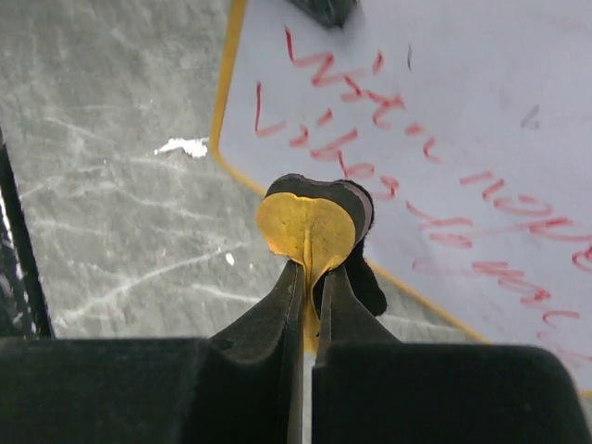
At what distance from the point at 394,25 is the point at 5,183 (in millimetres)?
290

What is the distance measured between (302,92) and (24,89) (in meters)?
0.229

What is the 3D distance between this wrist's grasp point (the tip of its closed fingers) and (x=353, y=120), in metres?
0.068

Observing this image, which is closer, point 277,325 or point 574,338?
point 277,325

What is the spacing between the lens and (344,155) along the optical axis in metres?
0.191

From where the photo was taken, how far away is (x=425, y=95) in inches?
5.72

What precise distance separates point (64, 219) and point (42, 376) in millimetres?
298

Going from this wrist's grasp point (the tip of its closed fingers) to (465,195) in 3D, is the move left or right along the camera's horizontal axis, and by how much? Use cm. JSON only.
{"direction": "right", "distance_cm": 6.8}

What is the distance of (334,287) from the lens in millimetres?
111

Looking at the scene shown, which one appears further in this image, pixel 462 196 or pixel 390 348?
pixel 462 196

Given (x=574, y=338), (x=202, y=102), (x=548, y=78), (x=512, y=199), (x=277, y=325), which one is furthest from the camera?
(x=202, y=102)

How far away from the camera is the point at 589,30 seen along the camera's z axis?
0.341ft

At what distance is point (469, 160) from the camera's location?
0.158 meters

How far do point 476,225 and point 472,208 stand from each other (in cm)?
1.2

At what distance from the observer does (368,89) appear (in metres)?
0.155

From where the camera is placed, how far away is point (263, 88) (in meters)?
0.182

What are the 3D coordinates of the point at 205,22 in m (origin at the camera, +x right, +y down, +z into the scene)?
(-0.061, -0.137, 0.281)

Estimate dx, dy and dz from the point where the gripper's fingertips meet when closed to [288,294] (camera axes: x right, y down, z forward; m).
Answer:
(-0.010, 0.001, -0.043)

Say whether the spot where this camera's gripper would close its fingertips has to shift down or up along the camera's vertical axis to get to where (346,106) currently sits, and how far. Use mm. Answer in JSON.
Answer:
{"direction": "up", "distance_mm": 66}

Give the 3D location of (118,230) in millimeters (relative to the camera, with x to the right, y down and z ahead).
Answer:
(-123, 6, 293)

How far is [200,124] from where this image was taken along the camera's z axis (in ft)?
0.934

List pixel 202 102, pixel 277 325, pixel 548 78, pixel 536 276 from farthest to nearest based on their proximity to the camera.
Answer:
pixel 202 102 → pixel 536 276 → pixel 548 78 → pixel 277 325

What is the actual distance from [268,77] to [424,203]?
93 mm

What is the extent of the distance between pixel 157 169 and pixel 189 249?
0.195 ft

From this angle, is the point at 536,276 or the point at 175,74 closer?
the point at 536,276

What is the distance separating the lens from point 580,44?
0.108 m

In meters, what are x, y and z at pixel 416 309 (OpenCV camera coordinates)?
(0.086, 0.062, 0.278)
